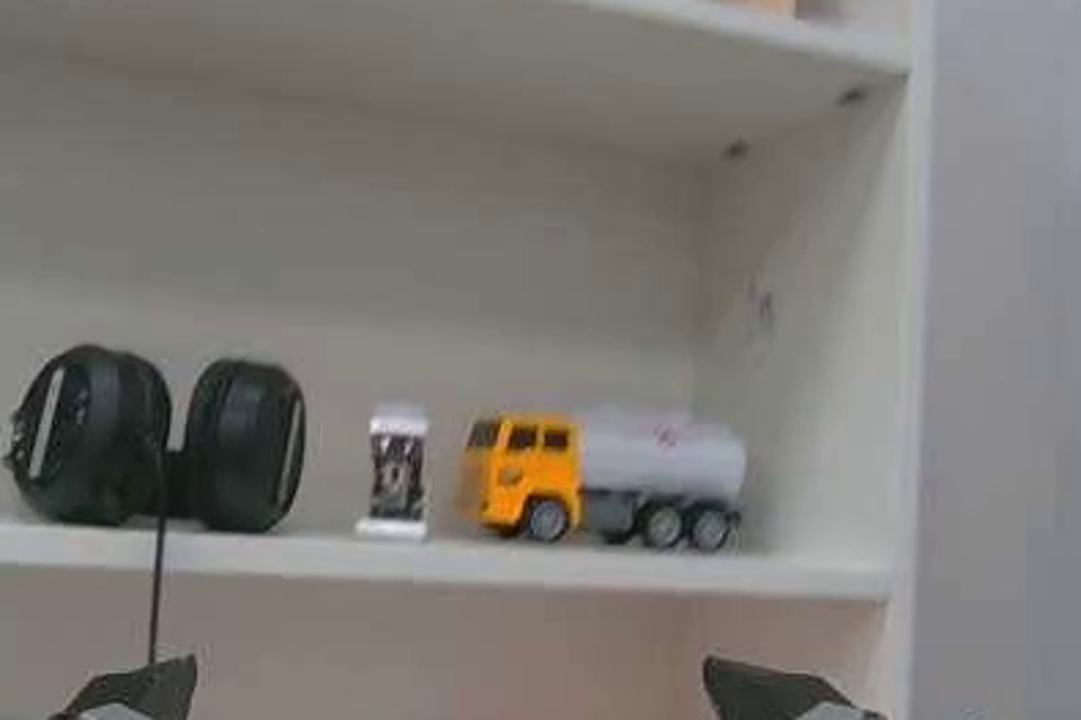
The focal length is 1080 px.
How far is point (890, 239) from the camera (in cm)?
70.3
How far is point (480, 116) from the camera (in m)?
0.832
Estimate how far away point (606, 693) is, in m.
0.872
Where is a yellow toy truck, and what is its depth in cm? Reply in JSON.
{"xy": [622, 477], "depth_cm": 73.9}
